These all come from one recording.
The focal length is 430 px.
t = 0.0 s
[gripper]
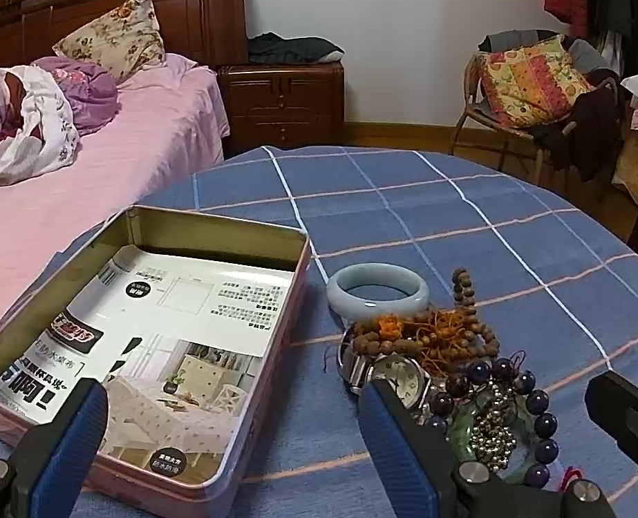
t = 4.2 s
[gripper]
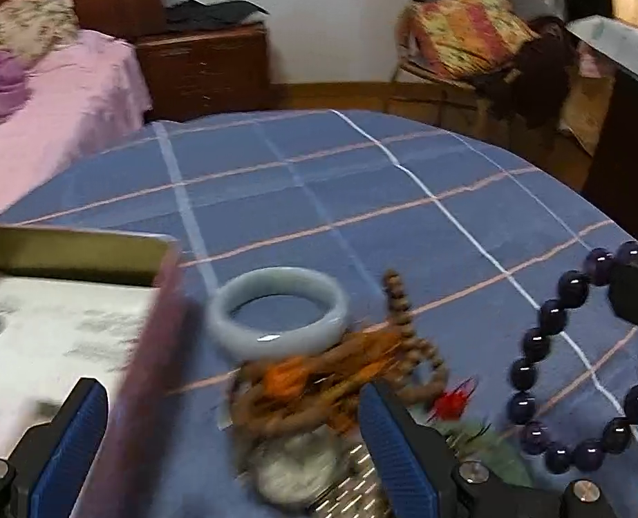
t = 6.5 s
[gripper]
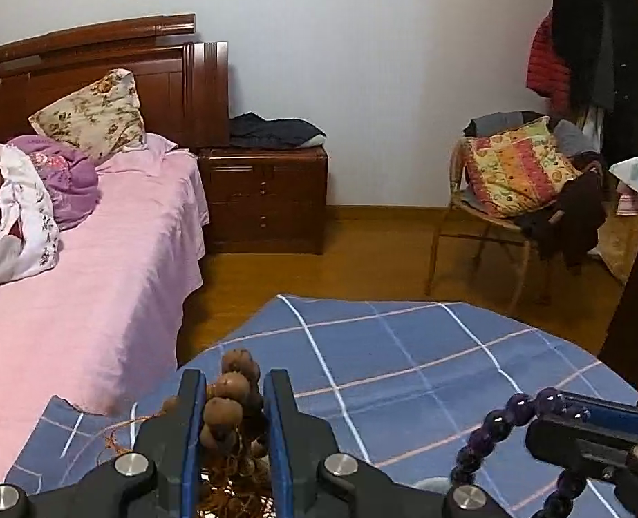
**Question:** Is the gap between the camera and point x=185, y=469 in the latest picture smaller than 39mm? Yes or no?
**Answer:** no

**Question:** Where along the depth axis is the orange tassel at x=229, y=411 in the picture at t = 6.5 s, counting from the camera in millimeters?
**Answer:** 97

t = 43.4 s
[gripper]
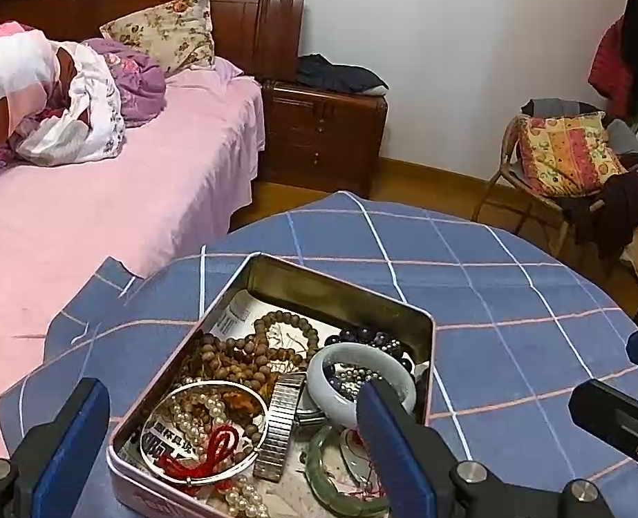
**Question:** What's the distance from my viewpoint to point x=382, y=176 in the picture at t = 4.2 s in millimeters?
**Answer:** 344

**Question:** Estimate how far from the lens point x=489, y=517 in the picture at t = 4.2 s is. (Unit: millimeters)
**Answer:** 63

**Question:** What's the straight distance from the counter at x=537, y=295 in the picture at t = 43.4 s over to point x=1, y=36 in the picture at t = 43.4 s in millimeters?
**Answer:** 1106

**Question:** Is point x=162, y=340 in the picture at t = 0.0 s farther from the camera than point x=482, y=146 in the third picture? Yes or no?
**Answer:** no

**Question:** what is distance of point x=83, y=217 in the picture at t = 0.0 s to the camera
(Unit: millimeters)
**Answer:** 671

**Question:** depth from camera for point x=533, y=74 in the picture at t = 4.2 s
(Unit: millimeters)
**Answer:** 1105

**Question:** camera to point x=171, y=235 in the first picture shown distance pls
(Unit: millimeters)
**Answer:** 318

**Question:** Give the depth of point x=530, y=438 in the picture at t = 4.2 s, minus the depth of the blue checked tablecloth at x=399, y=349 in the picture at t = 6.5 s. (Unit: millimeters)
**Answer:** -282

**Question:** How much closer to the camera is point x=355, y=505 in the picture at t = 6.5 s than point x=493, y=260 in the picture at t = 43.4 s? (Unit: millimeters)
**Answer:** 407

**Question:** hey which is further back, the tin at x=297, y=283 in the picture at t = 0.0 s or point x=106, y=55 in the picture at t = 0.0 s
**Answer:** point x=106, y=55 in the picture at t = 0.0 s

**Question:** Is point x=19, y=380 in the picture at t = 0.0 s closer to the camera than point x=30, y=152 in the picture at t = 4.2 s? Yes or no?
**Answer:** yes

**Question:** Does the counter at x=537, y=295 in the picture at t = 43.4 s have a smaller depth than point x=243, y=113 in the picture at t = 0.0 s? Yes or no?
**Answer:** yes

